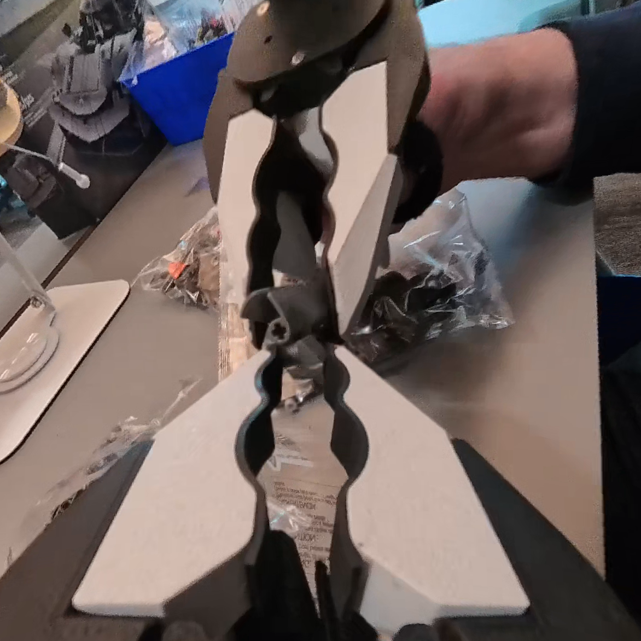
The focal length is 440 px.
**Camera-to-spot at pixel (38,174) range?**
~0.599 metres

**Can you tell how far the spot at pixel (53,24) is from the camera?**
~0.616 metres

**quick q: the spot at pixel (621,620) farther from cam than the spot at pixel (460,451)? (Y/N)**
N

**Between the spot at pixel (460,451) and the spot at pixel (621,620), how far is it?**
~0.038 metres

